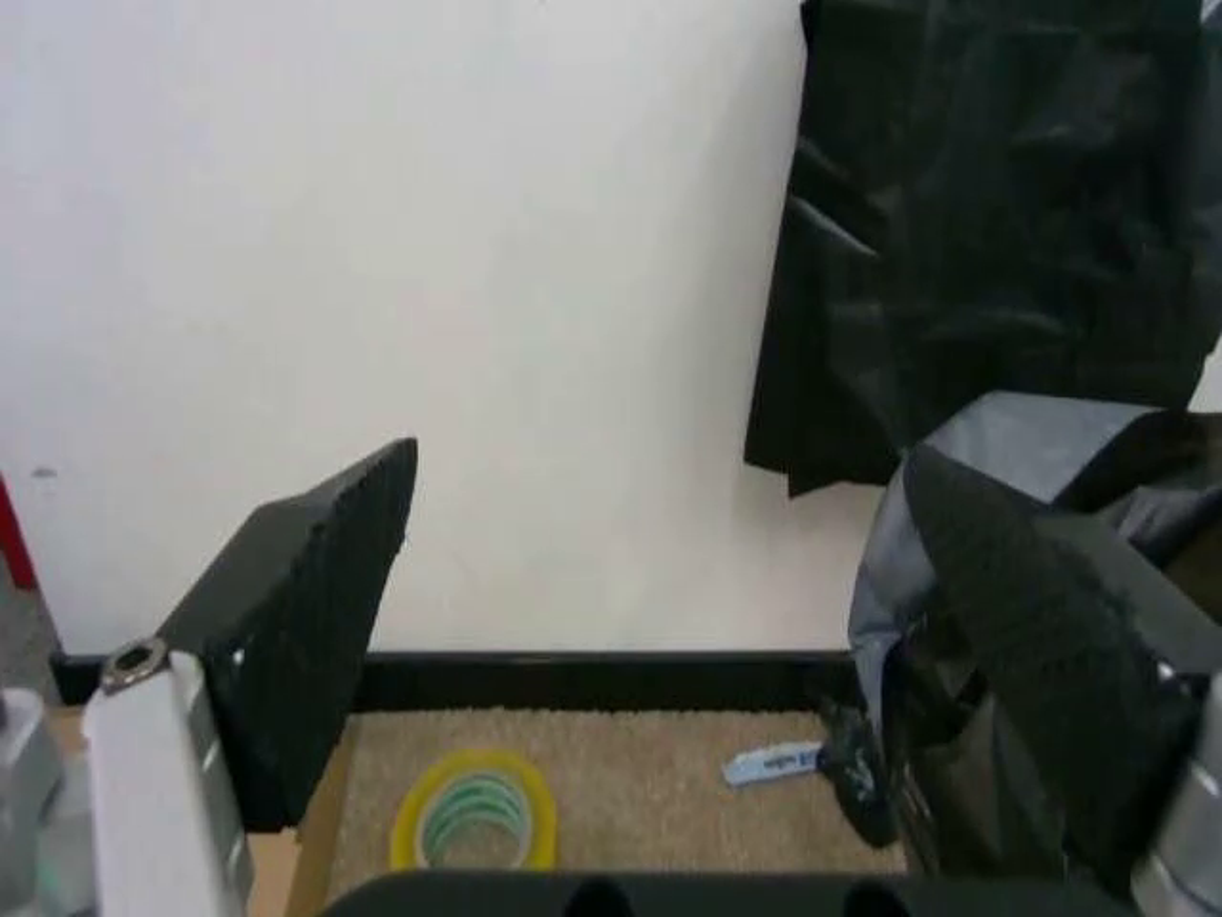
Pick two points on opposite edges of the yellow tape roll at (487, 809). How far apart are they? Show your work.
Real size ≈ 11.9 cm
Endpoints: (400, 809), (554, 809)
Size in pixels = 554 − 400 = 154 px
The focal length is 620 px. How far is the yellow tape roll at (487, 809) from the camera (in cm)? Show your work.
Depth = focal length × real size / size in pixels = 620 × 11.9 / 154 = 47.9 cm
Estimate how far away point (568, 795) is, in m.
0.544
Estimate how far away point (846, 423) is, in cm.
45.5
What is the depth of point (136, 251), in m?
0.441
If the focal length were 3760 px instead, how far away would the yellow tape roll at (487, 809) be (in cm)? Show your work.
Depth = focal length × real size / size in pixels = 3760 × 11.9 / 154 = 290.5 cm
